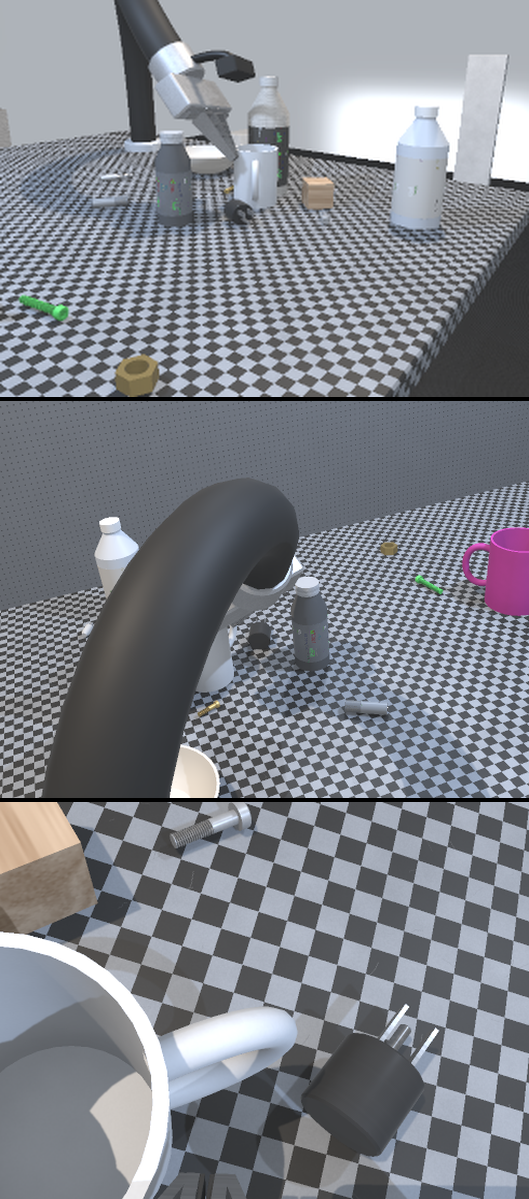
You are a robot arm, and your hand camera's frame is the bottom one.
distance from the cube at (5, 845) to the charger at (367, 1088) is roughly 13 cm
Pixel (300, 967) lies at roughly 21 cm from the camera.
The distance between the lens and the bolt at (215, 824) is 21 cm.
The camera sees the cube at (5, 845) at a depth of 16 cm.
Measured point to point, the bolt at (215, 824) and the mug at (57, 1097) are 12 cm apart.
Seen from the camera, the mug at (57, 1097) lies at a depth of 17 cm.
The vector from pixel (407, 1032) to pixel (487, 854) has a length of 10 cm.
Along the camera's viewing axis, the charger at (367, 1088) is 16 cm out.
